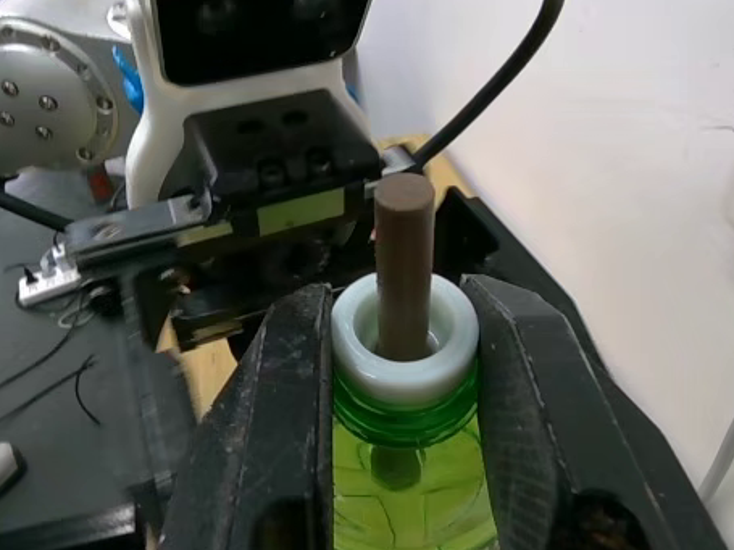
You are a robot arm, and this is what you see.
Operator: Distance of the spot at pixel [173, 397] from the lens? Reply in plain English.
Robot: The depth of the spot at pixel [173, 397] is 12.2 centimeters.
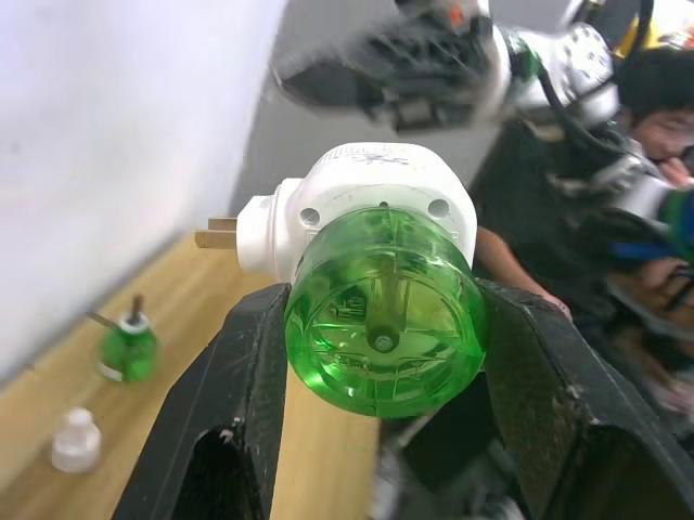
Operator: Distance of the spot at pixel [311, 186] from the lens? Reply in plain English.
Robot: The depth of the spot at pixel [311, 186] is 11.1 centimeters.
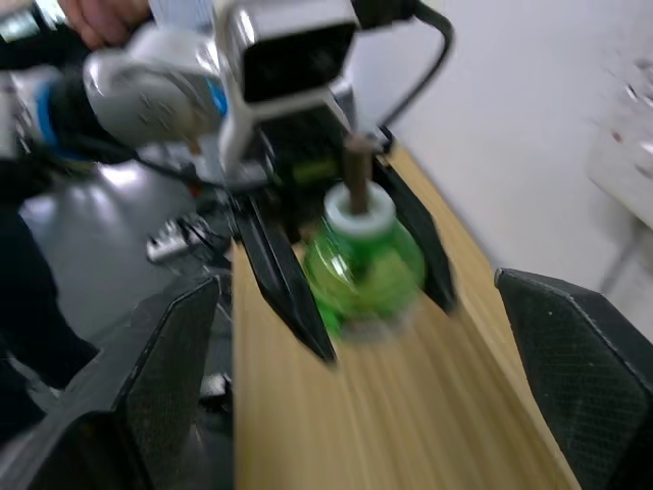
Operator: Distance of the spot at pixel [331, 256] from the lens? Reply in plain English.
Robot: The depth of the spot at pixel [331, 256] is 14.4 centimeters.
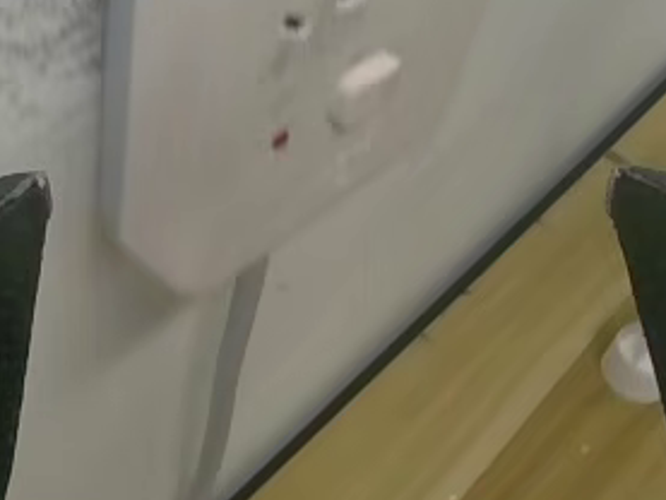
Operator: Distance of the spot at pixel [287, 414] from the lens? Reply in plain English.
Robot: The depth of the spot at pixel [287, 414] is 34.9 centimeters.
